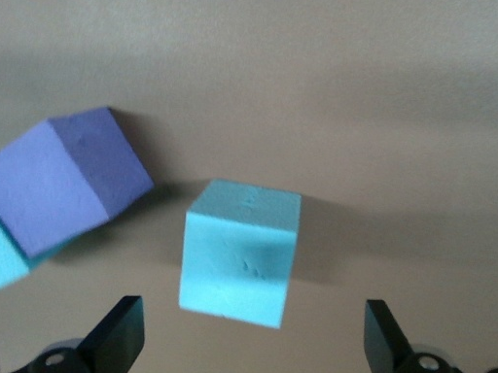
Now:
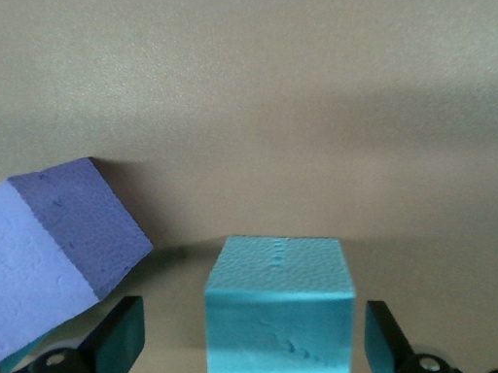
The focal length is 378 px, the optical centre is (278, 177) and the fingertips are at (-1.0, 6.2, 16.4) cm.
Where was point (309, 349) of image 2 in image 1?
[258, 269]
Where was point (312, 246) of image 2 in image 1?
[278, 196]
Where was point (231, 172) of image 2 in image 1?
[220, 129]
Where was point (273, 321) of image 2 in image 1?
[235, 244]
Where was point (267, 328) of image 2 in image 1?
[229, 249]
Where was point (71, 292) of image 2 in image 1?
[89, 211]
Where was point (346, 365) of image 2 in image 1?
[284, 285]
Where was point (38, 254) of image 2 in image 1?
[66, 180]
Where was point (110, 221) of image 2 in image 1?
[121, 160]
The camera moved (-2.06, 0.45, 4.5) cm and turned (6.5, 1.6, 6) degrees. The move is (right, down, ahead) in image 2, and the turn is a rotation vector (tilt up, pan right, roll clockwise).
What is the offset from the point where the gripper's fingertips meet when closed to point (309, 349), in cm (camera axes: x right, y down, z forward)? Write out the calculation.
Same point in image 1: (258, 269)
Lens distortion: small
Corrected for the turn = (258, 269) rotated by (-6.5, -1.6, -6) degrees = (259, 318)
Disparity in x = 259 - 309 = -50 px
Pixels from centre = 259 - 278 = -19 px
Depth = (focal length * move right - pixels from centre * move ahead) / disparity = (378 * (-2.06) - (-19) * 4.5) / (-50) = (-778.68 - (-85.5)) / (-50) = -693.18 / (-50) = 13.9 cm
Right of the camera = (x - centre x) * depth / focal length = (309 - 278) * 13.9 / 378 = 1.1 cm
Down from the camera = (y - centre y) * depth / focal length = (349 - 177) * 13.9 / 378 = 6.3 cm
Offset = (right, down, depth) - fingertips = (1.1, 6.3, 13.9) - (-1.0, 6.2, 16.4) = (2.1, 0.1, -2.5) cm
Between the fingers? maybe
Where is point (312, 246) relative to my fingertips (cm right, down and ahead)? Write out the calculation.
Same point in image 1: (278, 196)
Lens distortion: small
Corrected for the turn = (278, 196) rotated by (-6.5, -1.6, -6) degrees = (272, 240)
Disparity in x = 272 - 312 = -40 px
Pixels from centre = 272 - 278 = -6 px
Depth = (focal length * move right - pixels from centre * move ahead) / disparity = (378 * (-2.06) - (-6) * 4.5) / (-40) = (-778.68 - (-27)) / (-40) = -751.68 / (-40) = 18.8 cm
Right of the camera = (x - centre x) * depth / focal length = (312 - 278) * 18.8 / 378 = 1.7 cm
Down from the camera = (y - centre y) * depth / focal length = (246 - 177) * 18.8 / 378 = 3.4 cm
Offset = (right, down, depth) - fingertips = (1.7, 3.4, 18.8) - (-1.0, 6.2, 16.4) = (2.7, -2.8, 2.4) cm
Between the fingers? no
